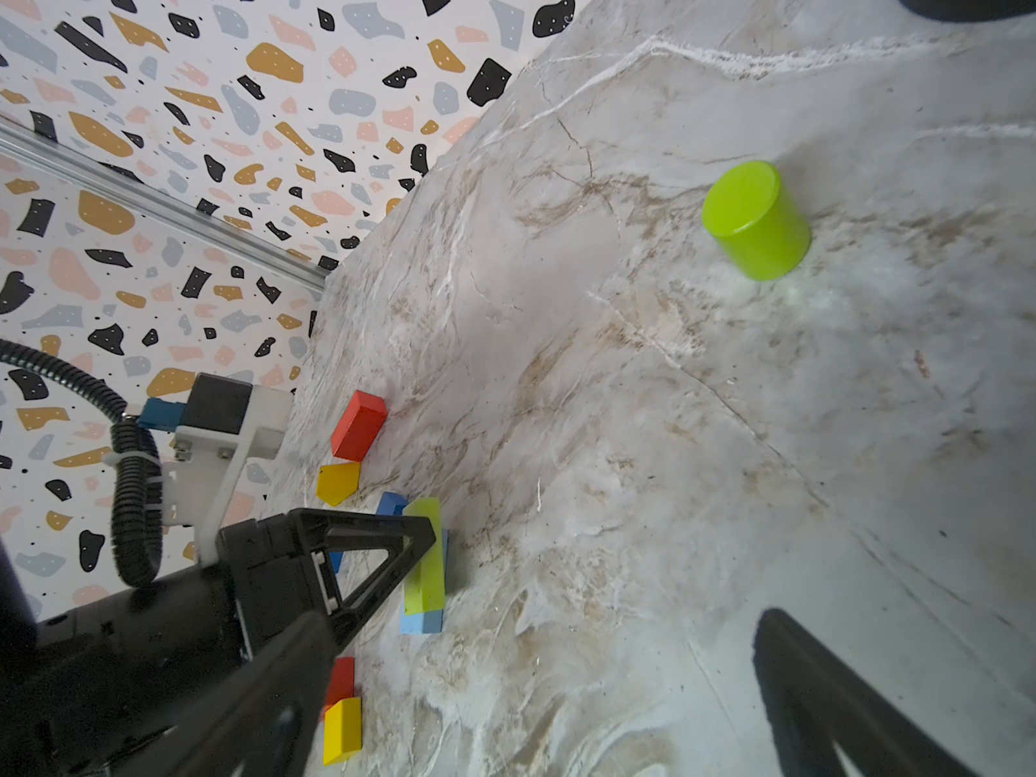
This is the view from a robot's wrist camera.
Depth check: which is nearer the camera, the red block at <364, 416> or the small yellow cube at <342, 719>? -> Pretty sure it's the small yellow cube.
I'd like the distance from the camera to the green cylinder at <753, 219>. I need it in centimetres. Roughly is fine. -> It's roughly 16 cm from the lens.
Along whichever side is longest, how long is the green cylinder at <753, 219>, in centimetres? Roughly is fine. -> 5 cm, roughly.
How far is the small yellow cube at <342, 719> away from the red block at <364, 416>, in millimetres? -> Estimated: 228 mm.
